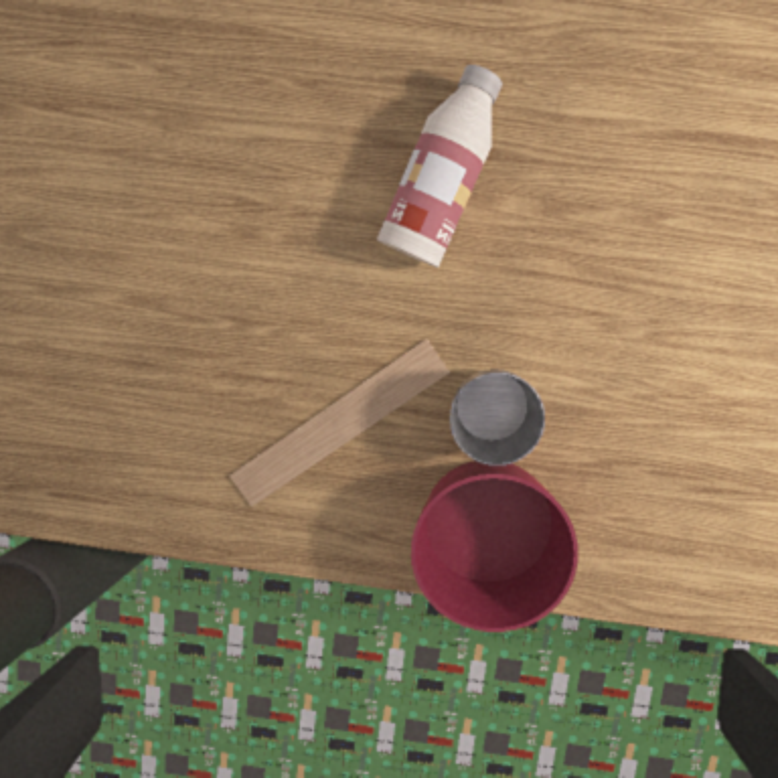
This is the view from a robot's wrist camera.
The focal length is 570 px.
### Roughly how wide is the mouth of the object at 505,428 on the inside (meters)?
0.068

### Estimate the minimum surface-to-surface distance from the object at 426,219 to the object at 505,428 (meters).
0.088

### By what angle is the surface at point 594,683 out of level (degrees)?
0

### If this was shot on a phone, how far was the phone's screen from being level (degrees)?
10

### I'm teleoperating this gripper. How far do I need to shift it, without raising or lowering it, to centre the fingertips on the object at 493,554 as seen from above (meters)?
0.130

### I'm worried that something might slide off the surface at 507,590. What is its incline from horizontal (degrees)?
83

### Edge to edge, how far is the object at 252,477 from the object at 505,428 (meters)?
0.015

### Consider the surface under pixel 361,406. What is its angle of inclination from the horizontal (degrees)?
0

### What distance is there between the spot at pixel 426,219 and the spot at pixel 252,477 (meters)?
0.267

